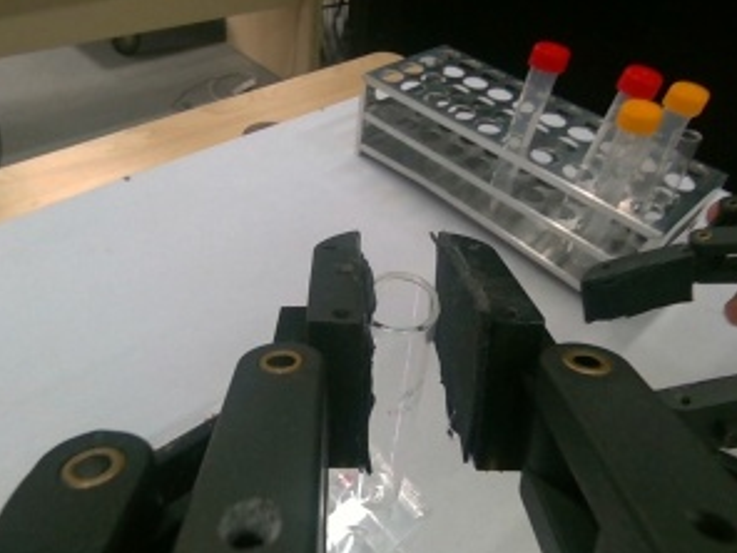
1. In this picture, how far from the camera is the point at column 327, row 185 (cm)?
That's 42.9 centimetres.
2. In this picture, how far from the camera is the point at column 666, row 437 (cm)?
That's 6.1 centimetres.
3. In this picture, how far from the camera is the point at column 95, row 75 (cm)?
That's 194.2 centimetres.
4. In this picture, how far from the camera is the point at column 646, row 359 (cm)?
That's 33.4 centimetres.
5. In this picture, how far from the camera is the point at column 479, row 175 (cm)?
That's 38.4 centimetres.
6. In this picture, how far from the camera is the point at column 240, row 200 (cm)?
That's 40.4 centimetres.
